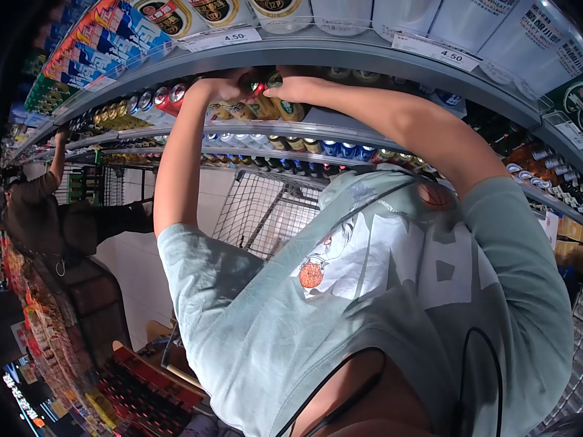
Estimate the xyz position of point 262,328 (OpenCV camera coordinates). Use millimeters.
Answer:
(-30, 110, 204)

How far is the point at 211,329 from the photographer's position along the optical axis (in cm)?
21.6

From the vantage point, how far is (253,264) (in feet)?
1.095

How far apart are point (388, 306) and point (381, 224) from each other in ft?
0.425

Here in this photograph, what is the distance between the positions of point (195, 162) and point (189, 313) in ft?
0.756

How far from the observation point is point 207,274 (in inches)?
10.55

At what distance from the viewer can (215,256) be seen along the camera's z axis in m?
0.294

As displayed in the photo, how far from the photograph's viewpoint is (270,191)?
1.015 meters

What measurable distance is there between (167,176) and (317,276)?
0.870 ft

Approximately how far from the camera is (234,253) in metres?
0.321

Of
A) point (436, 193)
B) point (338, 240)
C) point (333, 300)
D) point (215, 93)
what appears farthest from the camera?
point (215, 93)

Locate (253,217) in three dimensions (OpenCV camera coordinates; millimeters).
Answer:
(-180, -4, 1053)

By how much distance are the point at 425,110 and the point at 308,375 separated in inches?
11.37

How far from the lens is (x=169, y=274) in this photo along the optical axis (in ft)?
0.883

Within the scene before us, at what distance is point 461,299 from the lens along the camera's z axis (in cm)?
13.2

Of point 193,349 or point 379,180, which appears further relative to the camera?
point 379,180

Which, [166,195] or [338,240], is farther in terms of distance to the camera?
[166,195]

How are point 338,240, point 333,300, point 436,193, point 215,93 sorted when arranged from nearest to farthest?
1. point 333,300
2. point 338,240
3. point 436,193
4. point 215,93

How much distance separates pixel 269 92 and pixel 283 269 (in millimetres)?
331

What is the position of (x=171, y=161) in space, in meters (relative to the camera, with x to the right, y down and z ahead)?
(-0.188, -0.090, 0.305)

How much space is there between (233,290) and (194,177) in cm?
19.1

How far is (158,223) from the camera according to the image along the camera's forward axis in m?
0.310

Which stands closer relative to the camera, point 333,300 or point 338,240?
point 333,300
